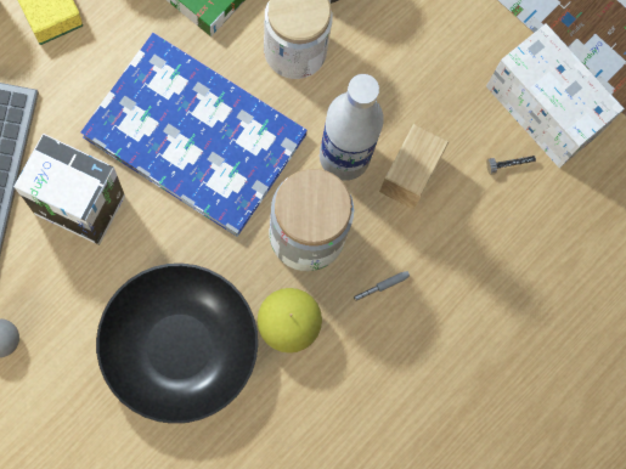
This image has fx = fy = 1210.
The distance between the lens and the bottle near (351, 129) is 124cm.
The distance between the lens and the jar near (297, 29) is 131cm.
The distance between the lens and the box near (71, 188) is 125cm.
The distance between the lens and pixel (145, 142) is 138cm.
The distance between the lens and pixel (174, 45) is 143cm.
The distance between the lens and pixel (13, 120) is 138cm.
